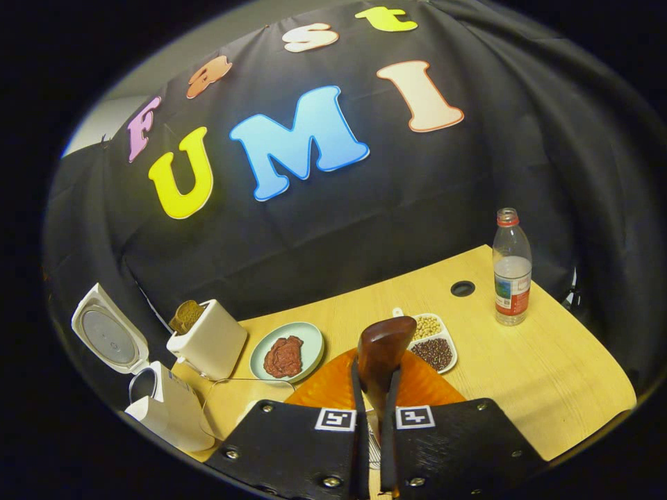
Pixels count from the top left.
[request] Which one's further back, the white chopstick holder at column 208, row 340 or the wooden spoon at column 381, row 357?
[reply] the white chopstick holder
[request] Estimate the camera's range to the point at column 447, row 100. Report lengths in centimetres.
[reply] about 42.8 cm
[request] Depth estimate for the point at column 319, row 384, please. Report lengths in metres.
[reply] about 0.091 m
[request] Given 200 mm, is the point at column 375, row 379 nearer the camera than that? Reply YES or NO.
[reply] YES
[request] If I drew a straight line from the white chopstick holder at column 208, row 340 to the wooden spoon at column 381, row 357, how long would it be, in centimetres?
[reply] about 52.7 cm
